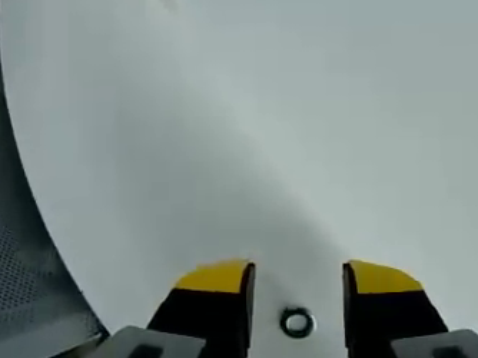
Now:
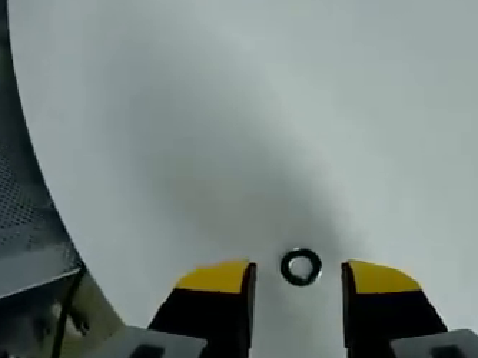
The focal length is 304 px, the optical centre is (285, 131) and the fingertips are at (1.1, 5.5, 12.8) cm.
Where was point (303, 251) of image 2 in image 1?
[299, 310]
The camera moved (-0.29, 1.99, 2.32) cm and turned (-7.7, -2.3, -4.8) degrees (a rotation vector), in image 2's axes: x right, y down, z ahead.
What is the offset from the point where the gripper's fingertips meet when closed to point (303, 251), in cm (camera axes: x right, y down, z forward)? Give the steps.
In image 1: (299, 310)
Lens distortion: too large to triangulate
Depth ≈ 13.5 cm
Right of the camera ≈ 0.8 cm
Down from the camera ≈ 5.7 cm
Offset = (right, down, depth) - fingertips = (0.8, 5.7, 13.5) - (1.1, 5.5, 12.8) = (-0.3, 0.2, 0.7) cm
If I closed now, would that point be between the fingertips? maybe
